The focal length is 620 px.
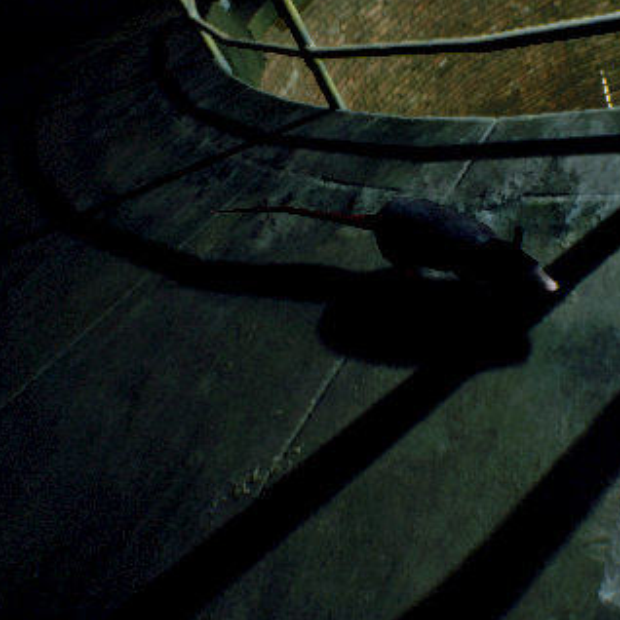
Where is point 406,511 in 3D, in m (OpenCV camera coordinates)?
(0.17, 0.33, 1.13)

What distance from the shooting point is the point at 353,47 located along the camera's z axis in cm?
194

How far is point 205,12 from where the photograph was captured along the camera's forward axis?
4.19 m

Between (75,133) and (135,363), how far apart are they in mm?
2245

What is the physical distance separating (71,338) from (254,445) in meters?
0.91

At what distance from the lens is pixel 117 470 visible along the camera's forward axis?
1545 millimetres

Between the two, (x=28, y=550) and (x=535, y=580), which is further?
(x=28, y=550)

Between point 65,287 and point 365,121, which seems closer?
point 365,121

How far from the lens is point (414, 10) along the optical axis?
7.20 meters

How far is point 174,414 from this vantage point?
158 cm

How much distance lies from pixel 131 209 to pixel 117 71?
2100 mm

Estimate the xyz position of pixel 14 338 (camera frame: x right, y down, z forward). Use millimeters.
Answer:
(-961, 67, 2202)

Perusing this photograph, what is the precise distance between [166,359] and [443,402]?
810 mm

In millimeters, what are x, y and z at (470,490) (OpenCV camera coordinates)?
(275, 292, 1095)

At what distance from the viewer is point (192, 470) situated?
1.43 meters

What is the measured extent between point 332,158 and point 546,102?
7990 mm

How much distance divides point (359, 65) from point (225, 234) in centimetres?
572

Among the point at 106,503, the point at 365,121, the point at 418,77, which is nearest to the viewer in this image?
the point at 106,503

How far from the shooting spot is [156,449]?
153 centimetres

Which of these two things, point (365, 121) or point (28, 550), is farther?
point (365, 121)

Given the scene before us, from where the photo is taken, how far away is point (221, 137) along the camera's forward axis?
257 centimetres

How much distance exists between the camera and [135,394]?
1.70m

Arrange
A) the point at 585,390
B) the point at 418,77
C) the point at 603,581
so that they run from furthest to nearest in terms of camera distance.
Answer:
the point at 418,77, the point at 585,390, the point at 603,581
